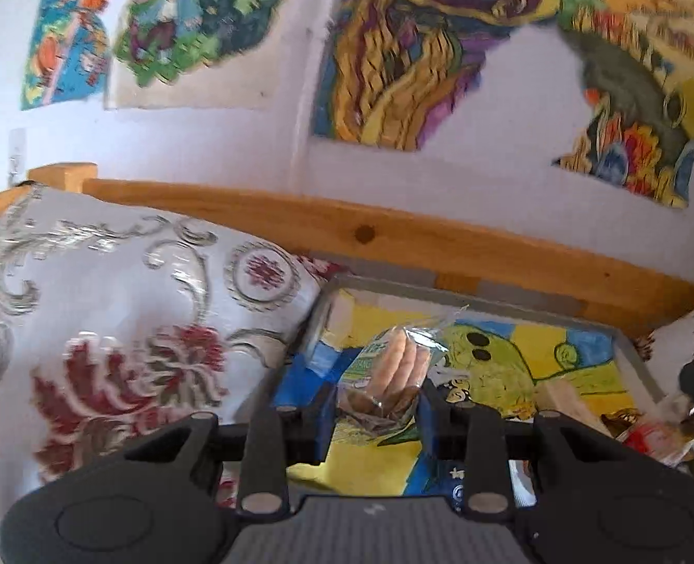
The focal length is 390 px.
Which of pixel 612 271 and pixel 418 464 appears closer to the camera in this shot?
pixel 418 464

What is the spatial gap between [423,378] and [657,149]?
50.3 cm

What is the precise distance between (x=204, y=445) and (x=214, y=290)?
0.224m

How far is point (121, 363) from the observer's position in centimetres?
23.0

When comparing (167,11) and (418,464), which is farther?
(167,11)

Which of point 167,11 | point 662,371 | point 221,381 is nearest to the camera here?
point 221,381

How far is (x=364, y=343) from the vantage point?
370 mm

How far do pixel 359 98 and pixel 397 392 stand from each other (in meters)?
0.373

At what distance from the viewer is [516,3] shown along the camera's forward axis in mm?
343

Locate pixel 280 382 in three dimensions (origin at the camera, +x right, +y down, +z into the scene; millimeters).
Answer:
(-51, 75, 281)

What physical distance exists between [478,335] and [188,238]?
0.995 ft

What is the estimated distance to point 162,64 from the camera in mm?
413

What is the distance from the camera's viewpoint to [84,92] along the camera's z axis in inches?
17.00

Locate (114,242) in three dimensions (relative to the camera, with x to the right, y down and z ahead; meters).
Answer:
(-0.189, -0.034, 0.271)

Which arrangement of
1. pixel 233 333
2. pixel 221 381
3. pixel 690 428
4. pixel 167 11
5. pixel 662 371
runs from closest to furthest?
pixel 690 428 → pixel 221 381 → pixel 233 333 → pixel 662 371 → pixel 167 11

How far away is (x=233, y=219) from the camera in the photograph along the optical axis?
0.402 m

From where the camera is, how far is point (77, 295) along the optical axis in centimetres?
23.5

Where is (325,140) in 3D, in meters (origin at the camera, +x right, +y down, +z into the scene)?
(-0.027, -0.166, 0.432)

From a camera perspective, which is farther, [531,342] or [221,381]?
[531,342]

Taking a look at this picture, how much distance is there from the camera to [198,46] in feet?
1.317

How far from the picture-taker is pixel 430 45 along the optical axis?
0.380 metres

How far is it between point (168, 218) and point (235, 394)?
174 mm

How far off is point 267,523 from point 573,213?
49.5 centimetres
